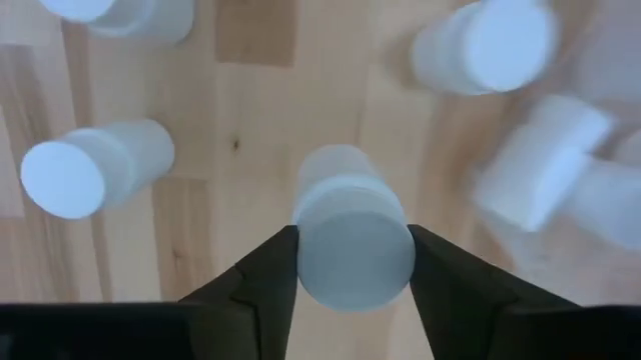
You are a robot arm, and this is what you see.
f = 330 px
1. teleop check: sideways distance from claw to the white cap @ (61, 174)?
A: right by 4.8 in B: left by 4.8 in
B
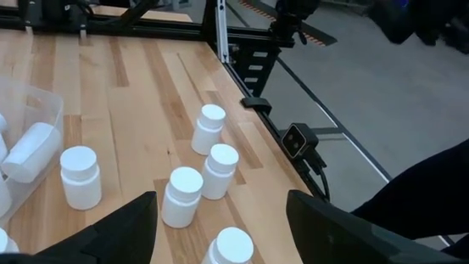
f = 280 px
2. teleop check: sideways distance from claw to the cap @ (233, 243)?
A: right by 0.8 in B: left by 0.8 in
A
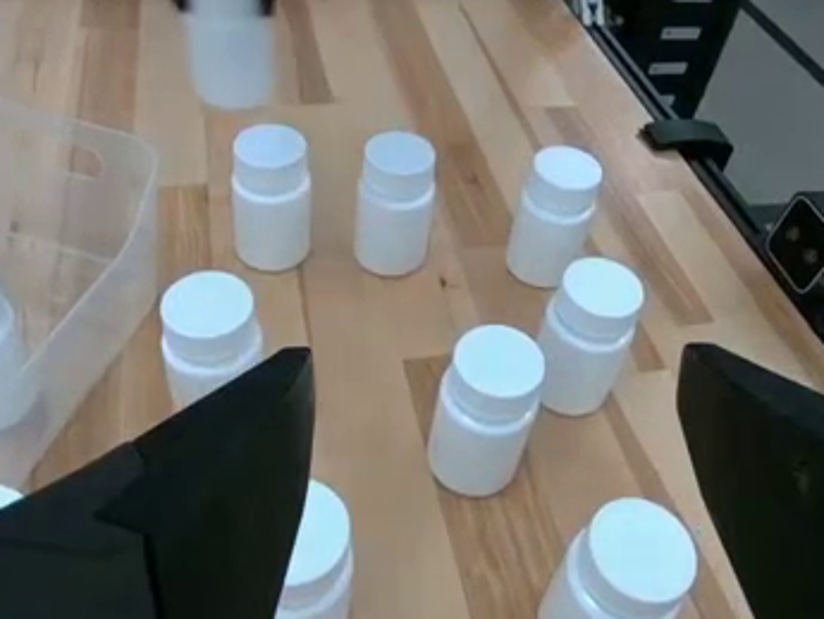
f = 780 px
3. teleop check: sideways distance from claw to the bottle @ (624, 577)?
A: left by 1.9 in B: right by 1.9 in
B
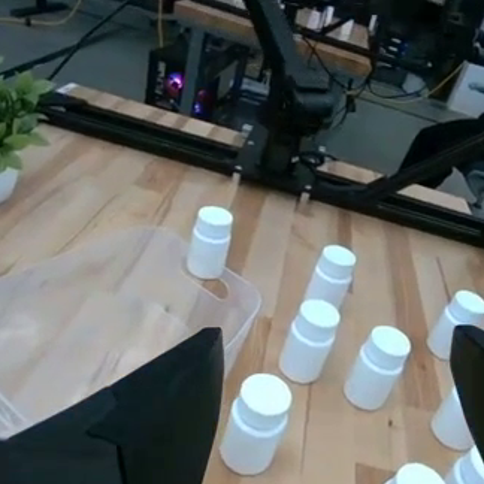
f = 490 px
4. teleop check: sideways distance from claw to the cap @ (387, 348)?
A: left by 2.4 in B: right by 2.4 in
B
